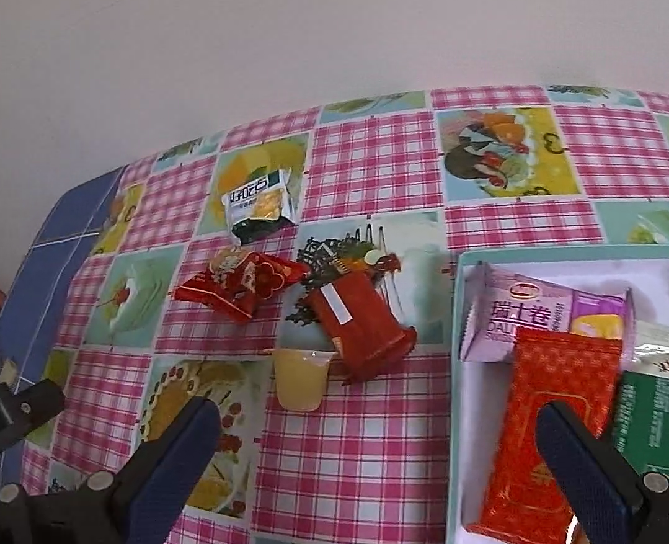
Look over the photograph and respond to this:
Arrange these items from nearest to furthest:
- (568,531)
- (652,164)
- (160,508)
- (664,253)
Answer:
(160,508) → (568,531) → (664,253) → (652,164)

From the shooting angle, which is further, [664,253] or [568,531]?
[664,253]

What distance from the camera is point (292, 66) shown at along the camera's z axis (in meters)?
0.38

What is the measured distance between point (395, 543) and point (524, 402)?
0.11m

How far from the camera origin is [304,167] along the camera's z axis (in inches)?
14.36

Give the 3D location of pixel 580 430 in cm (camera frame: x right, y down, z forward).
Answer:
(6.0, 3.9, 7.4)

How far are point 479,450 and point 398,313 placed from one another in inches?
4.15

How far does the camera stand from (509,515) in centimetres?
14.3

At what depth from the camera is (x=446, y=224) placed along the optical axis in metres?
0.28

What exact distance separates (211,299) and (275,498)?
0.14 metres

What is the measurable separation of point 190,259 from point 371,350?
21.6 centimetres

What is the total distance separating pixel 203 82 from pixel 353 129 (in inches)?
8.11

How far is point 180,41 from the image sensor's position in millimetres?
365

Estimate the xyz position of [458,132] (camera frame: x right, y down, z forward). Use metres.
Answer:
(0.113, -0.131, 0.326)

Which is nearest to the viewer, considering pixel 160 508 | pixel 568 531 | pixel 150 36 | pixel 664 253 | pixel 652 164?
pixel 160 508

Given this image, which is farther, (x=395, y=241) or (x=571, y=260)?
(x=395, y=241)

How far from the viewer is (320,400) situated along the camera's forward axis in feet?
0.74

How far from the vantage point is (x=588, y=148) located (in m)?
0.28

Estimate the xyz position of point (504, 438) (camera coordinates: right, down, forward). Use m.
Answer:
(0.084, 0.084, 0.164)

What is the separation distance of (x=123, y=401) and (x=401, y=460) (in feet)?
0.79

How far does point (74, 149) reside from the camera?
1.700 ft

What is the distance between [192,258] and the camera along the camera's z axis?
35.0 centimetres

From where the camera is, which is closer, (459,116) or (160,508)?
(160,508)
